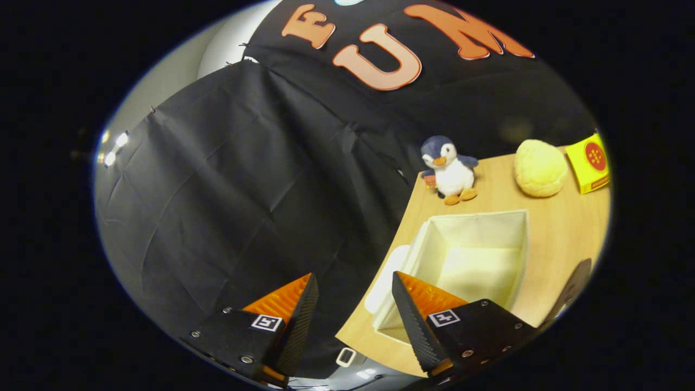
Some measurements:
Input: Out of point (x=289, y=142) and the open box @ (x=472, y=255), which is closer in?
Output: the open box @ (x=472, y=255)
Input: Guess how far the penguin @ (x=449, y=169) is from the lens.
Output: 0.436 m
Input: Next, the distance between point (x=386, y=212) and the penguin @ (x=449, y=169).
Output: 0.566 m
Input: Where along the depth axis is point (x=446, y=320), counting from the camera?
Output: 0.060 m
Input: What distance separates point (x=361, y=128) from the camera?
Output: 0.825 m
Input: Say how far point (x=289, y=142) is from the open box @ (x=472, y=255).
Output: 0.828 m
